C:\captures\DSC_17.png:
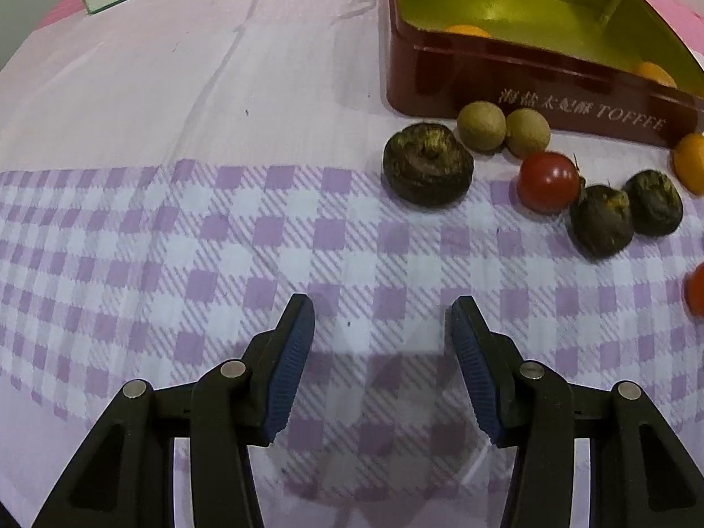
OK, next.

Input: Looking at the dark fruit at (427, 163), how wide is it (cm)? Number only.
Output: 3.4
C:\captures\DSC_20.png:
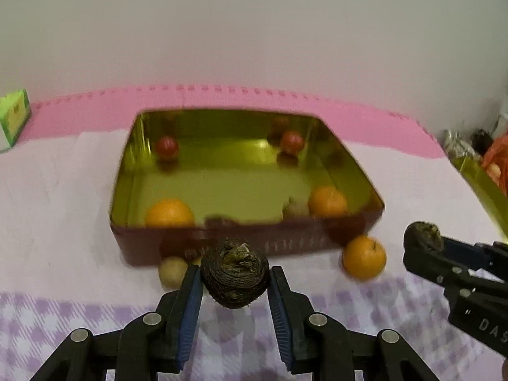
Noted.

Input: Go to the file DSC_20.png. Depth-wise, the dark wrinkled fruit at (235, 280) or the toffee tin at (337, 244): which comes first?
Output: dark wrinkled fruit
